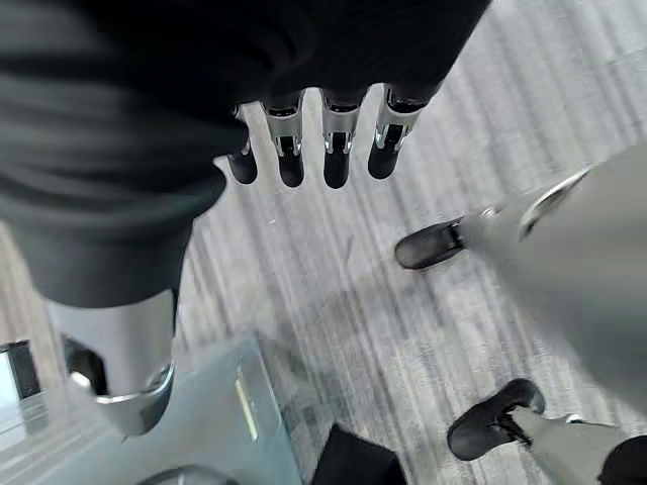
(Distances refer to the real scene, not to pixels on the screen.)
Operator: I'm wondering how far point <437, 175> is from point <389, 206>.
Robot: 10.2 centimetres
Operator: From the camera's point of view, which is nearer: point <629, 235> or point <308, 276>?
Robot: Point <629, 235>
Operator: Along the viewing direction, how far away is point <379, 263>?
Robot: 60.1 centimetres
